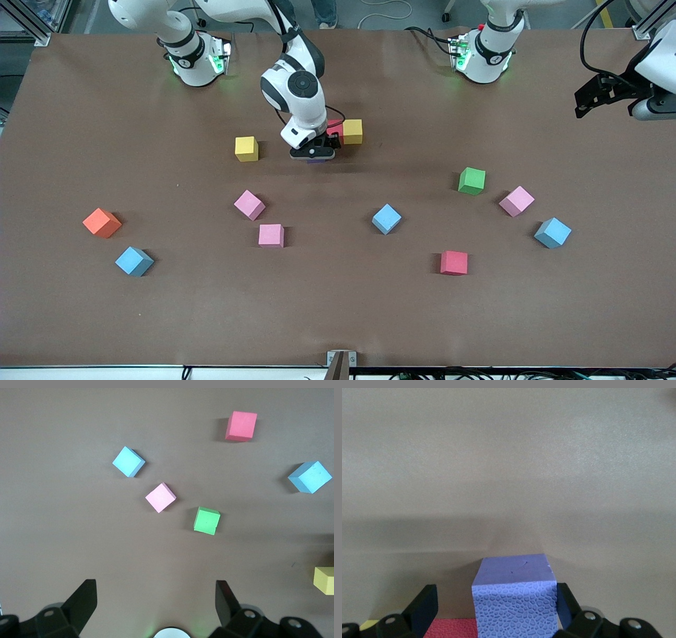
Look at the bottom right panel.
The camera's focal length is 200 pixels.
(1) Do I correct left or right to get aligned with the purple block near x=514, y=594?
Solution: right
